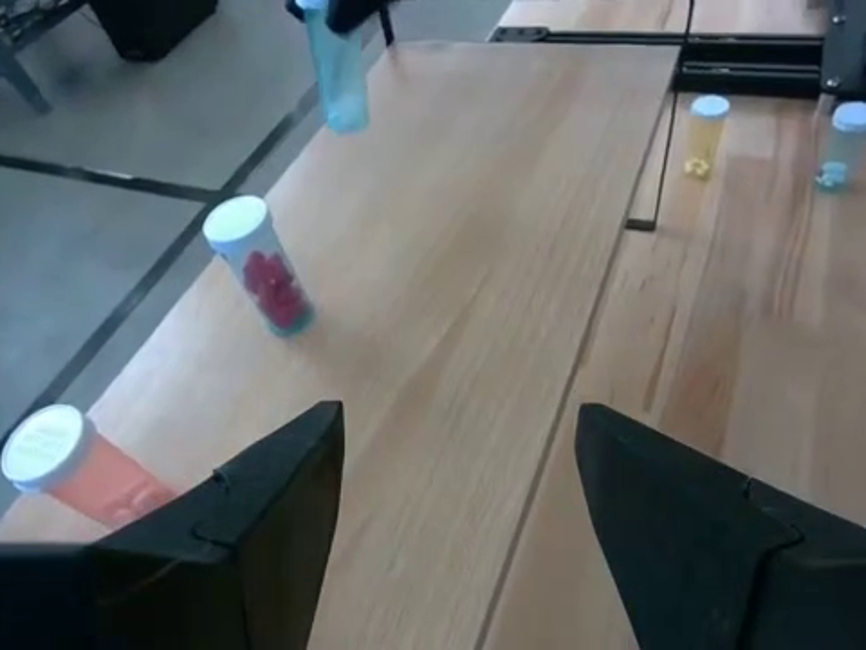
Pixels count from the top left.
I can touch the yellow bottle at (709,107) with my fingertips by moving 21.0cm right, 6.4cm up and 37.8cm forward.
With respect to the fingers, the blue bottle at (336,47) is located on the left.
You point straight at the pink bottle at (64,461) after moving 11.6cm left and 4.0cm down.
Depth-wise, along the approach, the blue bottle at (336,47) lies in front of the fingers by 18.1cm.
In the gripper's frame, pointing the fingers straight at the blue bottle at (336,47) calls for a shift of 4.7cm left and 8.4cm up.
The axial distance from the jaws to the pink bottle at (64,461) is 5.1cm.
